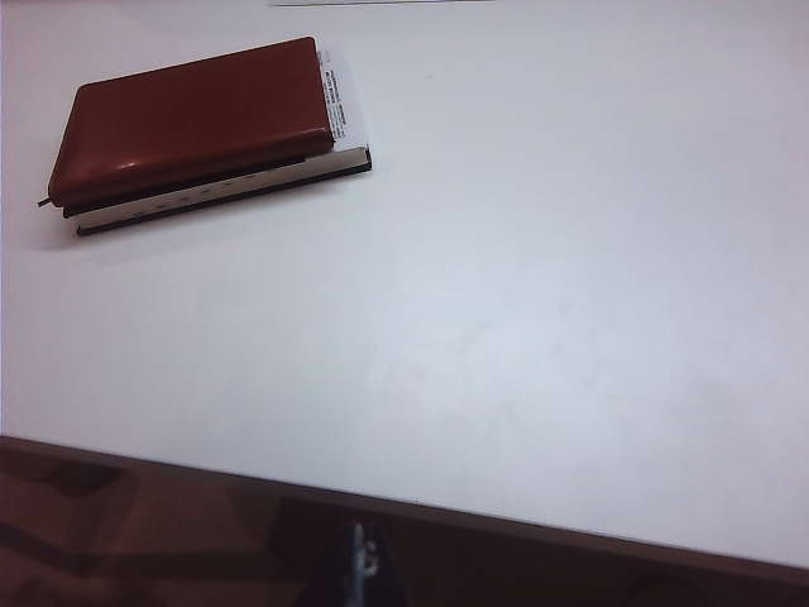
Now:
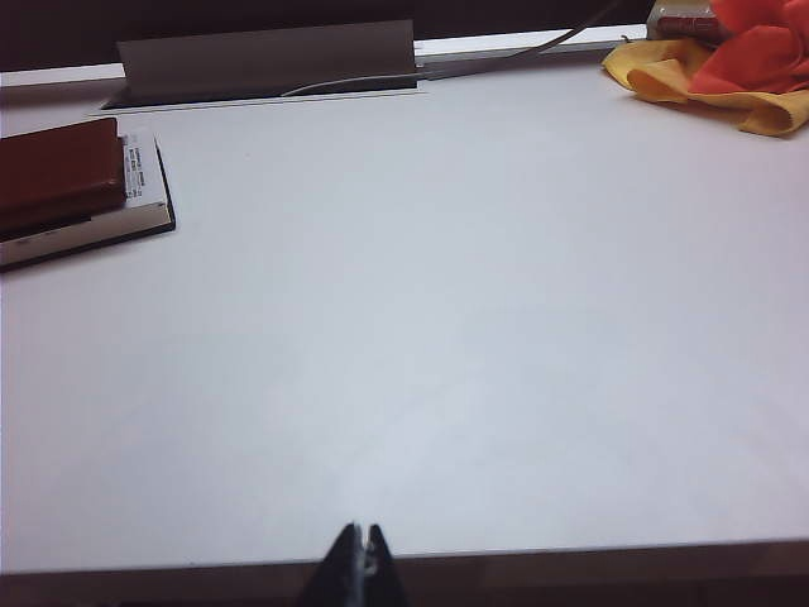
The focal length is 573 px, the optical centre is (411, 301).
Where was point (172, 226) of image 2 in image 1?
[368, 166]
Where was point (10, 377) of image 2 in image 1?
[255, 314]
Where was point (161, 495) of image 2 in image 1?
[382, 446]
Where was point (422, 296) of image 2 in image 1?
[599, 286]
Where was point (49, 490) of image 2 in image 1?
[300, 425]
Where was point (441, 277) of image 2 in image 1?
[619, 266]
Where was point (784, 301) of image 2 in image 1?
out of view
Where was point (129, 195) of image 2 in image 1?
[331, 135]
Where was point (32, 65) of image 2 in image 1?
out of view
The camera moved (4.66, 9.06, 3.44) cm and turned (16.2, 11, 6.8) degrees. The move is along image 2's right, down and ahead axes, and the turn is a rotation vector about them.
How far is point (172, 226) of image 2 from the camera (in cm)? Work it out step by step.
Same point in image 1: (368, 166)
Lens distortion: small
Without the rotation = (368, 166) rotated by (-16.2, -11, -6.8) degrees = (250, 342)
Parallax in y = 342 - 226 = 116 px
Pixels from centre = 342 - 301 = 41 px
Depth = (focal length × move down - pixels from centre × move ahead) / parallax = (573 × 9.06 - 41 × 3.44) / 116 = (5191.38 - 141.04) / 116 = 5050.34 / 116 = 43.5 cm
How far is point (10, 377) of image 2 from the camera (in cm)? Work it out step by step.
Same point in image 1: (255, 314)
Lens distortion: small
Without the rotation = (255, 314) rotated by (-16.2, -11, -6.8) degrees = (129, 518)
Parallax in y = 518 - 377 = 141 px
Pixels from centre = 518 - 301 = 217 px
Depth = (focal length × move down - pixels from centre × move ahead) / parallax = (573 × 9.06 - 217 × 3.44) / 141 = (5191.38 - 746.48) / 141 = 4444.9 / 141 = 31.5 cm
